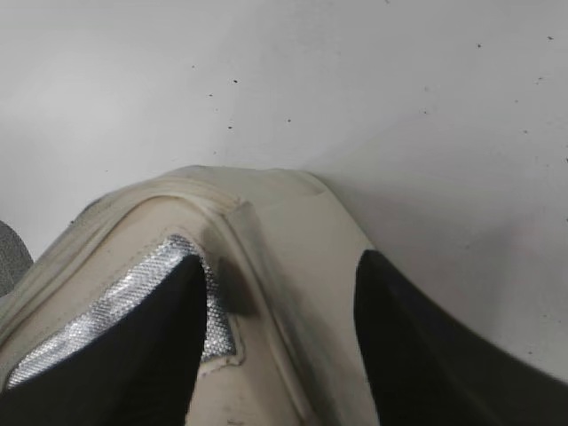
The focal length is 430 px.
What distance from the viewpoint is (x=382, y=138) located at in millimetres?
221

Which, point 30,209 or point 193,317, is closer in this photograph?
point 193,317

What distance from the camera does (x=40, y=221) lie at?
0.32 meters

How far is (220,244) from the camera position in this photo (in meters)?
0.12

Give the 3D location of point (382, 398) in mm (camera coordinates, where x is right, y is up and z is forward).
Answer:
(22, -46, 99)

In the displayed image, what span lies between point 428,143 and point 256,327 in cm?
13.7

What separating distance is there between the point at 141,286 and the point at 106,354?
0.06 m

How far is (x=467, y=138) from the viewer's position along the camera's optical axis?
0.20m

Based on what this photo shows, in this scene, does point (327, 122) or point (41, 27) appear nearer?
point (327, 122)

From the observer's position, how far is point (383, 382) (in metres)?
0.10

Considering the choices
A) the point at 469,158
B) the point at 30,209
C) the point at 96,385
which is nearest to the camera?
the point at 96,385

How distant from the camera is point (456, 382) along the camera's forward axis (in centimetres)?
6.4

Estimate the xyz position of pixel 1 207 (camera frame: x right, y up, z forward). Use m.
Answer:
(-0.215, -0.008, 0.332)

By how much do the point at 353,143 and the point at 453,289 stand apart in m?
0.09

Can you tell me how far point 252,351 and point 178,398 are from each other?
2.8 centimetres

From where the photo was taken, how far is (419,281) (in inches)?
8.60

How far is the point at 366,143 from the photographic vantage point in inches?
8.83

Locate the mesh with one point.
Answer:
[116,311]
